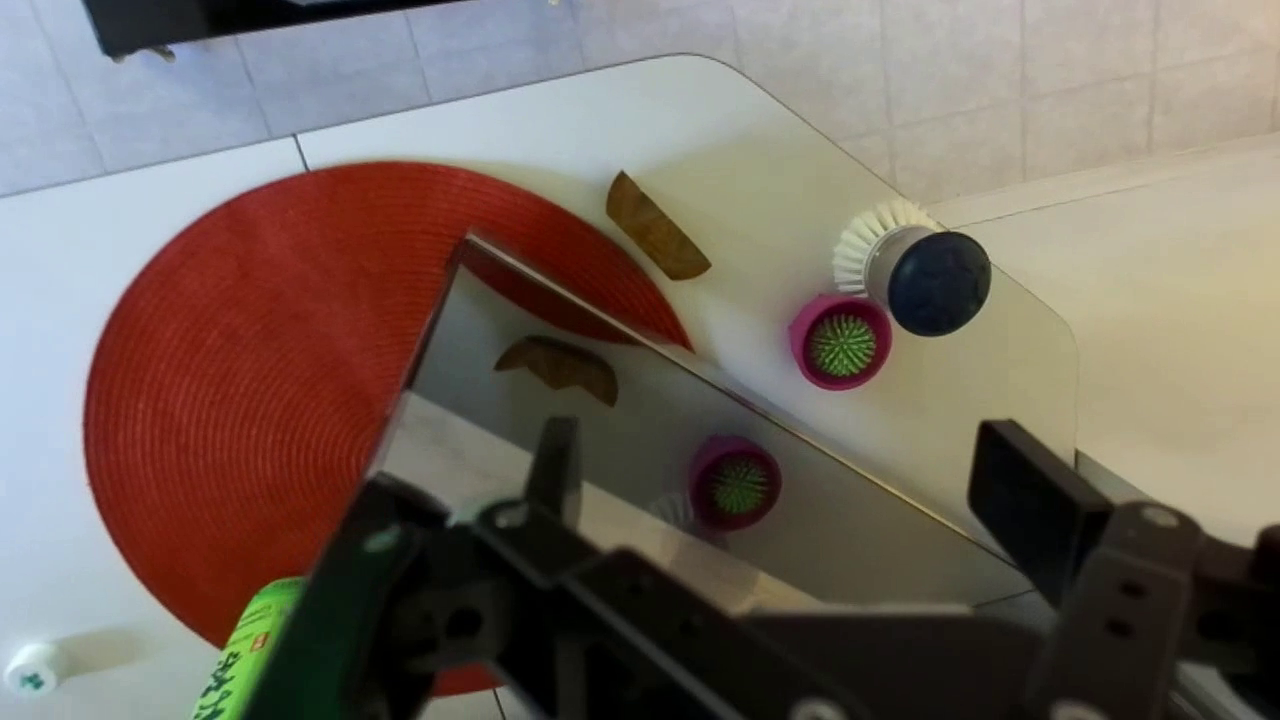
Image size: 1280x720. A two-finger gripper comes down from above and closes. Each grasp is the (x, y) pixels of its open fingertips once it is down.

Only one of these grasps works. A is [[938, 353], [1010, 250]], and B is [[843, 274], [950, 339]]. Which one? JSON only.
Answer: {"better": "B", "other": "slips"}

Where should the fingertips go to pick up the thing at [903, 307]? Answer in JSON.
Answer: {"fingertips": [[895, 333], [960, 223]]}

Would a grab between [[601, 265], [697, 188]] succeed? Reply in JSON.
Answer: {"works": true}

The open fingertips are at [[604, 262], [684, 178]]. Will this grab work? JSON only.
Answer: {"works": true}

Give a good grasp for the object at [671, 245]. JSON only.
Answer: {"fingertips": [[625, 257], [680, 202]]}

